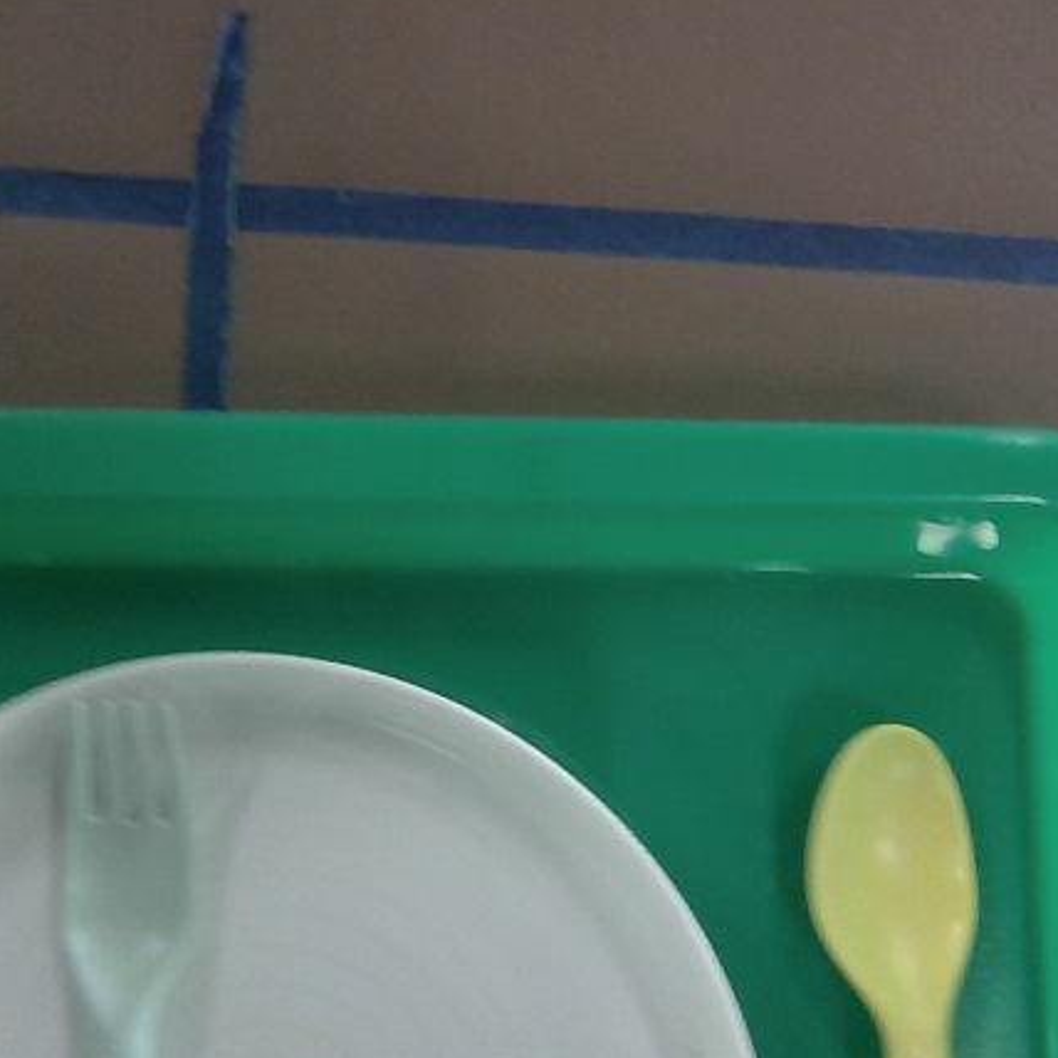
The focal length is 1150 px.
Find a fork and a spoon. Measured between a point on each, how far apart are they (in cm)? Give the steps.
Fork: at (129, 925), depth ≈ 21.4 cm
Spoon: at (893, 876), depth ≈ 22.6 cm
Difference across the image ≈ 14.6 cm
Depth difference = 22.6 - 21.4 = 1.2 cm
Distance = sqrt(difference across the image^2 + depth difference^2) = sqrt(14.6^2 + 1.2^2) = 14.6 cm
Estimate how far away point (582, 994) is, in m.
0.220
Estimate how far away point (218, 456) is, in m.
0.200
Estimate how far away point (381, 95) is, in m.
0.238
